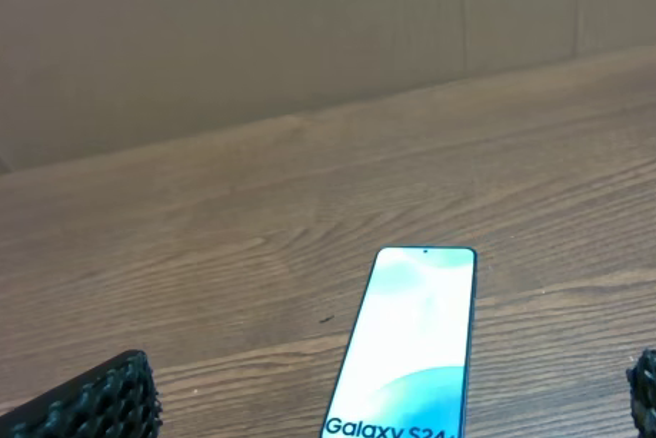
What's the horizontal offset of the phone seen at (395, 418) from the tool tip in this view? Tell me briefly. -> Something like 8 millimetres to the right.
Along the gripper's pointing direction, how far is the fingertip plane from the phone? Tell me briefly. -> Close to 101 millimetres.
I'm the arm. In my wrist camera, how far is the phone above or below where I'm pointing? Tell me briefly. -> Around 133 millimetres down, I think.
